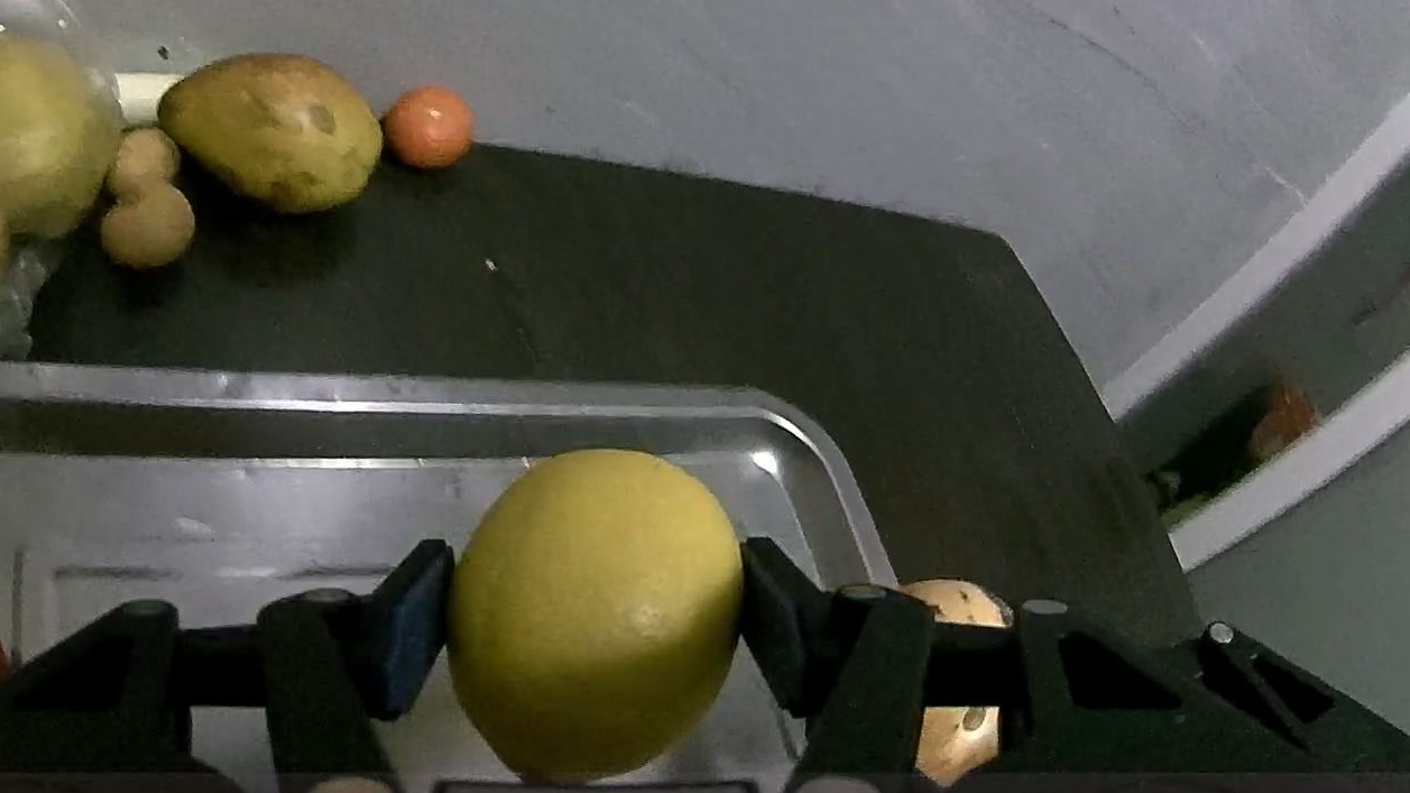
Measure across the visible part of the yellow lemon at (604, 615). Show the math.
Physical size ≈ 4.7 cm
Edges: (448, 611), (737, 620)
Apparent size = sqrt((737 - 448)^2 + (620 - 611)^2) = 289 px
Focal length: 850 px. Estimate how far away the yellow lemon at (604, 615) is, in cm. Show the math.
Depth = focal length * physical size / apparent size = 850 * 4.7 / 289 = 13.8 cm
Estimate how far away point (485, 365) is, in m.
0.278
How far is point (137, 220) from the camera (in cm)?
23.2
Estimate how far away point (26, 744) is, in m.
0.062
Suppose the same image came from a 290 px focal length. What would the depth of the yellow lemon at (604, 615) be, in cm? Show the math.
Depth = focal length * physical size / apparent size = 290 * 4.7 / 289 = 4.7 cm
